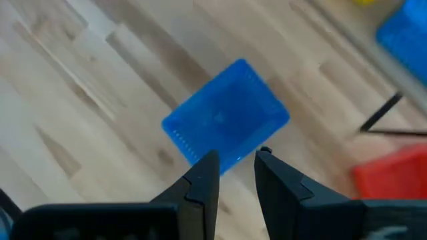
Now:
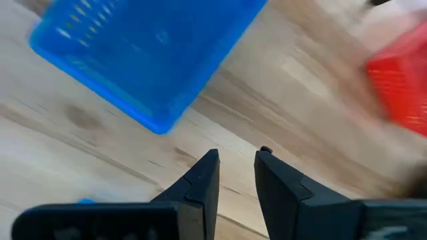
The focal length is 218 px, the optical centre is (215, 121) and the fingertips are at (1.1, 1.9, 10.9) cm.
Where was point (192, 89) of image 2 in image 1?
[235, 155]
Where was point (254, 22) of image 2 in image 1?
[281, 129]
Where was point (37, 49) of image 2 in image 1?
[164, 126]
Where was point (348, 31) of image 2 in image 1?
[343, 146]
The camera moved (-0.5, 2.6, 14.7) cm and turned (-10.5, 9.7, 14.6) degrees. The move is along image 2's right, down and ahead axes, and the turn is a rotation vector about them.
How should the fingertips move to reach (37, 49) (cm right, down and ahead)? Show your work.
In image 1: (164, 126)
Lens distortion: small
Without the rotation = (164, 126) rotated by (10.5, -9.7, -14.6) degrees = (121, 104)
Parallax in x = 121 - 37 = 84 px
Pixels from centre = 121 - 215 = -94 px
Depth = (focal length · move right - pixels from centre · move ahead) / parallax = (218 · (-0.5) - (-94) · 14.7) / 84 = (-109 - (-1381.8)) / 84 = 1272.8 / 84 = 15.2 cm
Right of the camera ≈ -12.7 cm
Down from the camera ≈ -5.0 cm
From the fingertips = (right, down, depth) - fingertips = (-12.7, -5.0, 15.2) - (1.1, 1.9, 10.9) = (-13.8, -6.9, 4.3) cm
Between the fingers? no
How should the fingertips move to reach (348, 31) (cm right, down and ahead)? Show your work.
In image 1: (343, 146)
Lens distortion: small
Without the rotation = (343, 146) rotated by (10.5, -9.7, -14.6) degrees = (296, 80)
Parallax in x = 296 - 348 = -52 px
Pixels from centre = 296 - 215 = 81 px
Depth = (focal length · move right - pixels from centre · move ahead) / parallax = (218 · (-0.5) - 81 · 14.7) / (-52) = (-109 - 1190.7) / (-52) = -1299.7 / (-52) = 25.0 cm
Right of the camera ≈ 15.4 cm
Down from the camera ≈ -10.4 cm
From the fingertips = (right, down, depth) - fingertips = (15.4, -10.4, 25.0) - (1.1, 1.9, 10.9) = (14.3, -12.3, 14.1) cm
Between the fingers? no
